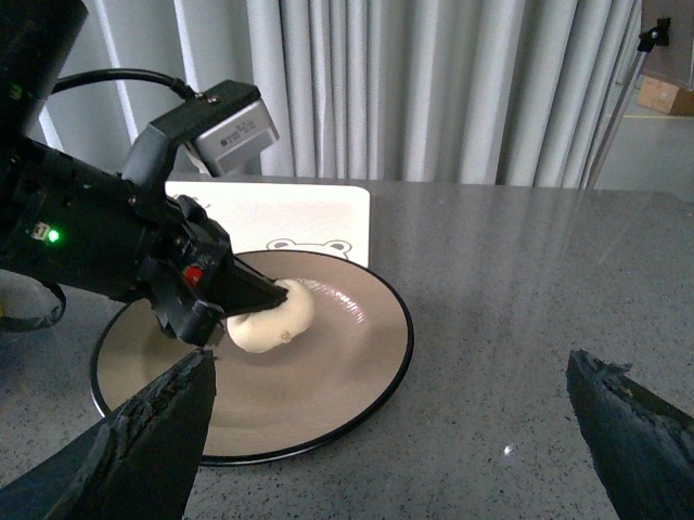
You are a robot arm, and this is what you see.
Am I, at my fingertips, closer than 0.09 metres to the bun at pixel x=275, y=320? No.
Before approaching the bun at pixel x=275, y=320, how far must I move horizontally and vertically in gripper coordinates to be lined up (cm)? Left by 6 centimetres, down by 11 centimetres.
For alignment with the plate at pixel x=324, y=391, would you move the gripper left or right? Left.
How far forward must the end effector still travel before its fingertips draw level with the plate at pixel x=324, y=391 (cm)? 13 centimetres.
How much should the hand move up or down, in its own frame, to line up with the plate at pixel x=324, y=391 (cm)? Down by 15 centimetres.
